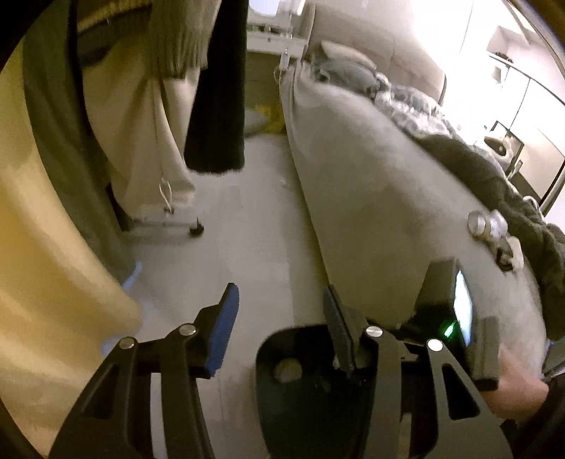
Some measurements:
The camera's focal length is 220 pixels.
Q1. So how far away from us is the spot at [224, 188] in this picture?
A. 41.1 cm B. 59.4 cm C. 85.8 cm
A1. C

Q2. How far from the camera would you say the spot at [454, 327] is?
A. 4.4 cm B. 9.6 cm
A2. B

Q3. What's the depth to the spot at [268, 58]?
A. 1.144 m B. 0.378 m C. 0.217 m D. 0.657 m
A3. A

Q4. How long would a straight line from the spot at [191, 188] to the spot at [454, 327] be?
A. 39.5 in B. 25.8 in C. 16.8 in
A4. C

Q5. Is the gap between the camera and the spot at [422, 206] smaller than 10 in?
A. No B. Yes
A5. A

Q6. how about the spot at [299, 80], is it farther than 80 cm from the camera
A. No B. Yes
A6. B

